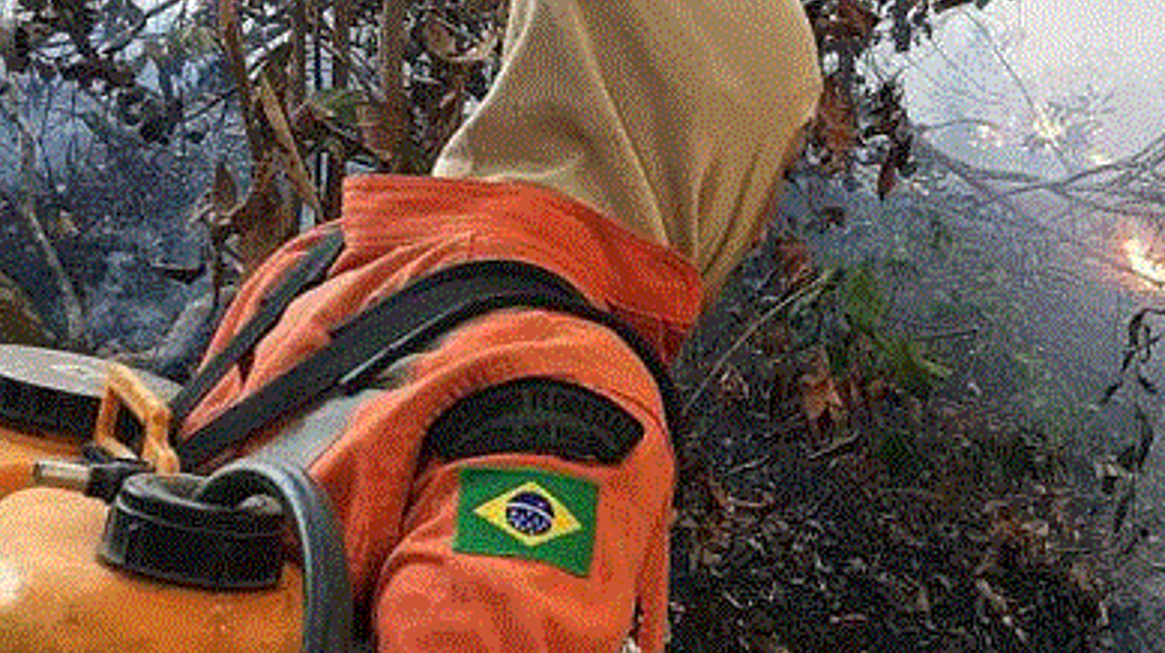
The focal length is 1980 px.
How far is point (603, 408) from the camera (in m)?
1.386
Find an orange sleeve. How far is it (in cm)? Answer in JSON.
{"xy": [513, 645], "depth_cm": 130.1}
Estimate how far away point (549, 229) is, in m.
1.605
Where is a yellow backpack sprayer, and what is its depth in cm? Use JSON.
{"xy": [118, 630], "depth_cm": 126.1}
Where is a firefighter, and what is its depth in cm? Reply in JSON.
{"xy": [543, 393], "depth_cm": 137.0}
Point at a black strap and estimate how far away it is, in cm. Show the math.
Pixel: (399, 339)
Opposite edges: (178, 447), (621, 322)
Size in the image = √((621 - 178)² + (447 - 322)²) = 460 px
Real size ≈ 34.6 cm
Depth = focal length × real size / size in the image = 1980 × 34.6 / 460 = 148.9 cm
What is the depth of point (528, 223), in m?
1.599
